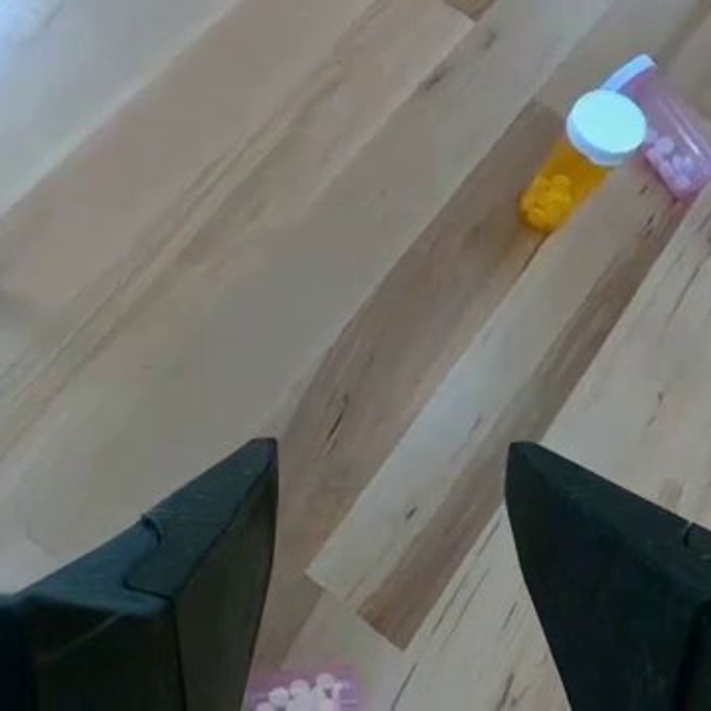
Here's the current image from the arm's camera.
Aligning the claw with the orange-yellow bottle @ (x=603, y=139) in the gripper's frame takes 8.0 cm to the right and 5.2 cm up.
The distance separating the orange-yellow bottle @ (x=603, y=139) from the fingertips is 17.0 cm.
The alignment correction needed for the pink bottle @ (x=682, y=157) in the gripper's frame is 14.2 cm to the right and 4.4 cm up.
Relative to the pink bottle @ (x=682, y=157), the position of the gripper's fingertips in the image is lower.
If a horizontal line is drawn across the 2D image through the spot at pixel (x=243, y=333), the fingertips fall below it.
